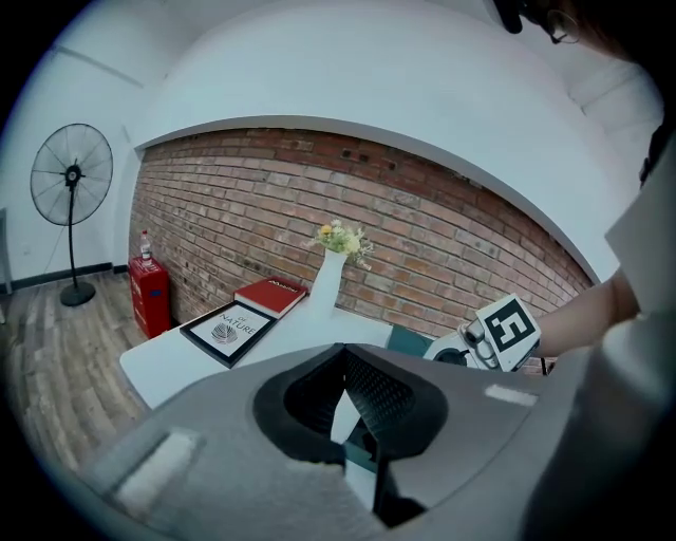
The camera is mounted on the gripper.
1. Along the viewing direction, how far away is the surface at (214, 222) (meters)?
I'd estimate 0.717 m.
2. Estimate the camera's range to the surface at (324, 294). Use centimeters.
The depth is 53.2 cm.
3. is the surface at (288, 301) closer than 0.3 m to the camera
no
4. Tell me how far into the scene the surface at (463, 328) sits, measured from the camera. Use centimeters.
19.8 cm.
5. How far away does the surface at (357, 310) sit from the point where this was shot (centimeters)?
It's roughly 65.9 cm from the lens.
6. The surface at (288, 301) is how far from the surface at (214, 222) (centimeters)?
Straight line: 64.7 cm.
